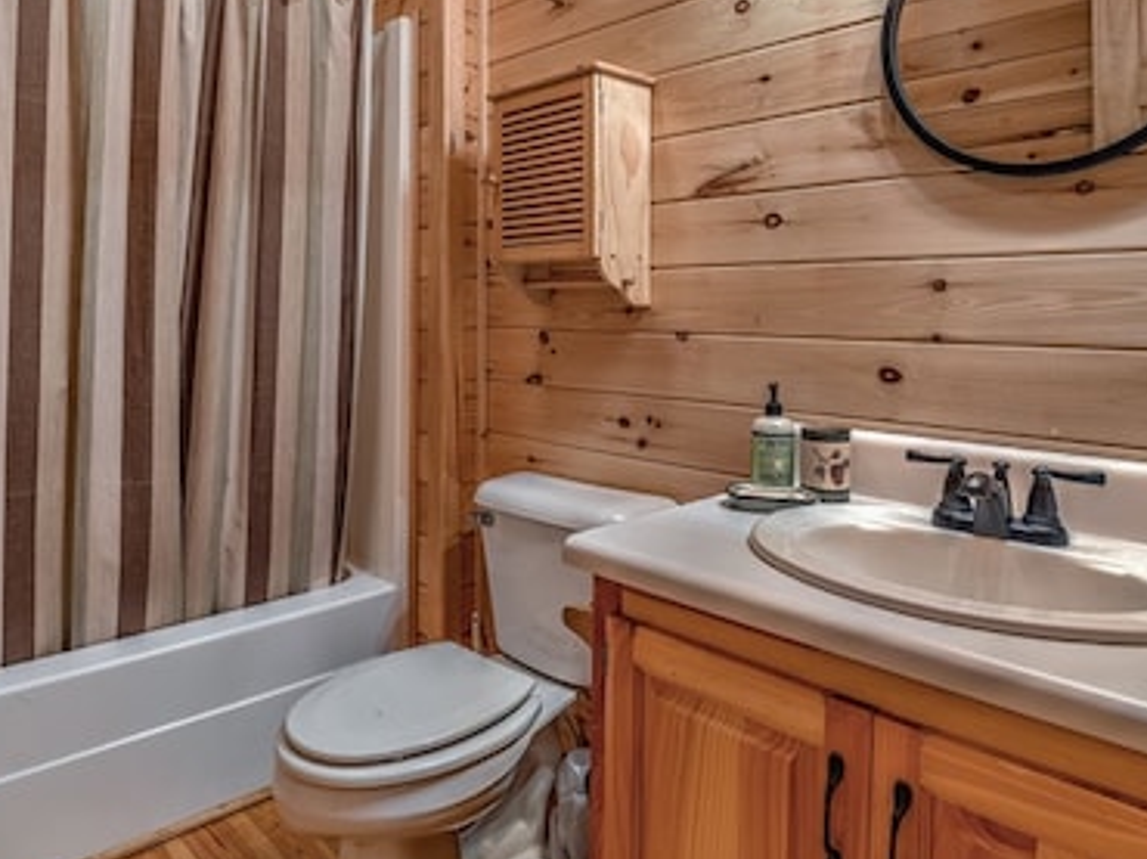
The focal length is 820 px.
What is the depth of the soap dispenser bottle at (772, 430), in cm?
128.2
